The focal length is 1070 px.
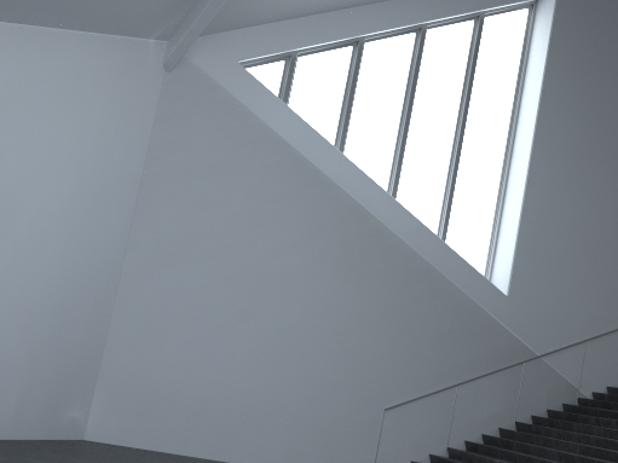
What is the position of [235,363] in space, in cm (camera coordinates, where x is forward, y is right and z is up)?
(1665, -115, -204)

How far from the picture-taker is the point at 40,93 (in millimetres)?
12567

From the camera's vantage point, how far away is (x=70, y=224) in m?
13.8

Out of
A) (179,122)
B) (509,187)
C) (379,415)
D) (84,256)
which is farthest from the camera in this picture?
(509,187)

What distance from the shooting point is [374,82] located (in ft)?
62.3

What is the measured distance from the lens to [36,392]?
1364 centimetres

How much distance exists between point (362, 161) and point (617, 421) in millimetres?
6088

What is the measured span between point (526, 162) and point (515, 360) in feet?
12.1

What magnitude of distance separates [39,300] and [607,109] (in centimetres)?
1271

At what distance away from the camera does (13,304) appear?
1273 cm

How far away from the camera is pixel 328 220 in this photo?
17652 mm

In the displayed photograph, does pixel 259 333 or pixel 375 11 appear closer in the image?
pixel 259 333

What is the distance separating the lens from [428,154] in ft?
64.5

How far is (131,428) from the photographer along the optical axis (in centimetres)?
1565

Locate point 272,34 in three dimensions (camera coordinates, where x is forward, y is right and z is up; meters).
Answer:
(17.11, -0.58, 3.16)

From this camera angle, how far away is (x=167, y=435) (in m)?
16.0

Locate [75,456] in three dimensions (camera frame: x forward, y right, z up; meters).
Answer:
(12.85, -2.82, -2.71)

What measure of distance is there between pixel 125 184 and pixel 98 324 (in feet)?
6.69

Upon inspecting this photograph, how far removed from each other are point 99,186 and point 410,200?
22.3 ft

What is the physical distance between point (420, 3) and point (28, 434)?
10065mm

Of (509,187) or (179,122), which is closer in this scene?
(179,122)

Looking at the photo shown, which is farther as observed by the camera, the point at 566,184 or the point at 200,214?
the point at 566,184

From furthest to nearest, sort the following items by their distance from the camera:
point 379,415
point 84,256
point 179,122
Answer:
point 379,415, point 179,122, point 84,256
